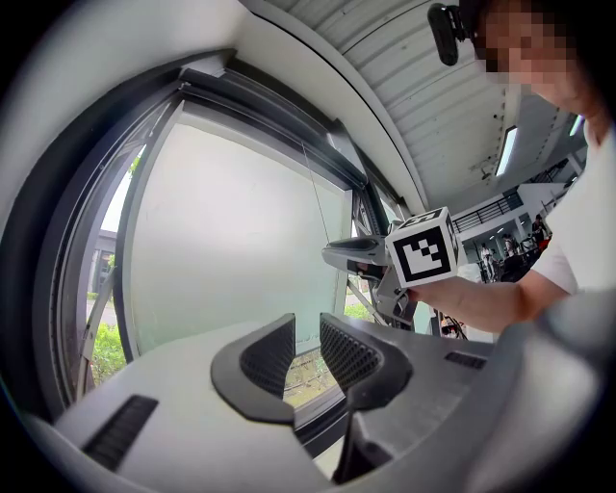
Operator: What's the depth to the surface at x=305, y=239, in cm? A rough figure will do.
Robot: 57
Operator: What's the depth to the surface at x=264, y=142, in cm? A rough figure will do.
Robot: 43
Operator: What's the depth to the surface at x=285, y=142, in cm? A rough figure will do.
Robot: 44
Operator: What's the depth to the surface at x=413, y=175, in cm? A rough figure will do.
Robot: 172
